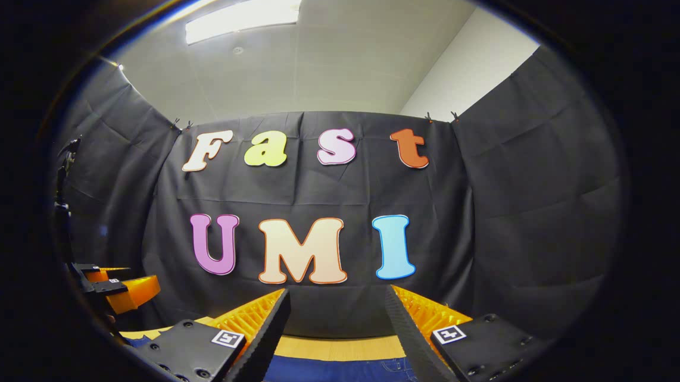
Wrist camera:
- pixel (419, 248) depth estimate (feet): 2.2
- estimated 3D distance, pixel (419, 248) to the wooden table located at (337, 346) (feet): 1.8
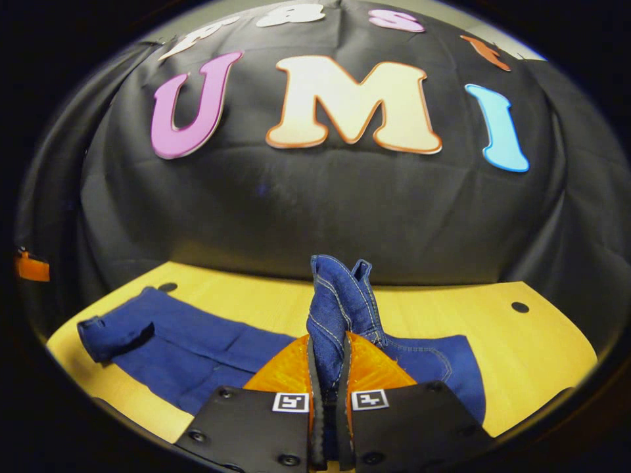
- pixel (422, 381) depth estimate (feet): 0.5
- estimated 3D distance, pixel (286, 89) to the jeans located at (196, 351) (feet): 2.0
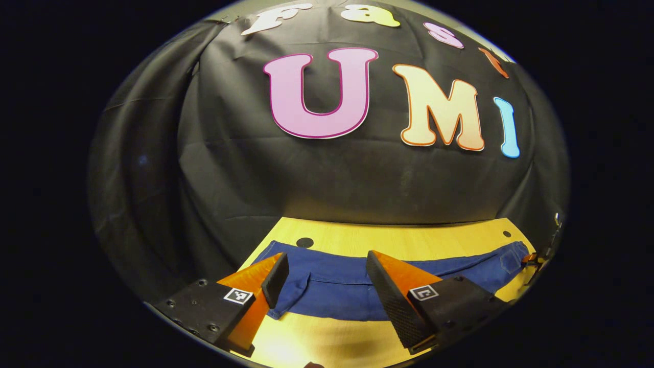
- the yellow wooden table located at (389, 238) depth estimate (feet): 1.5
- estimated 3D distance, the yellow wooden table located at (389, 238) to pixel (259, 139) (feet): 1.7
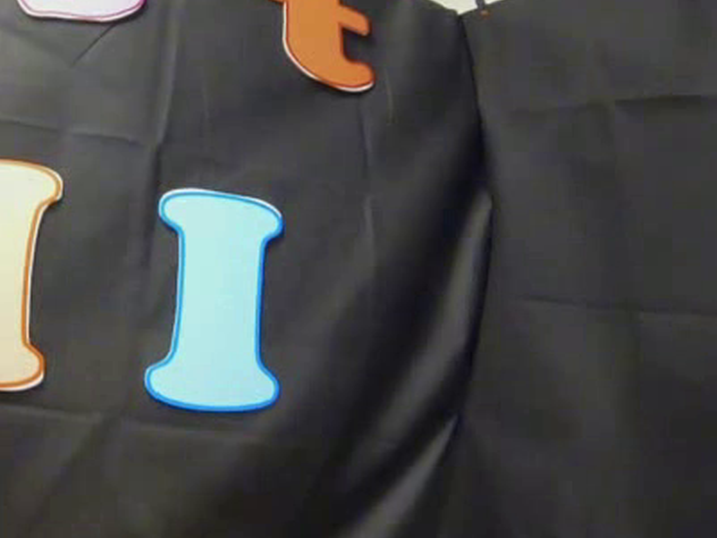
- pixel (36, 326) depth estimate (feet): 1.6
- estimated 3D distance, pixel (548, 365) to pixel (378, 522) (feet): 1.2
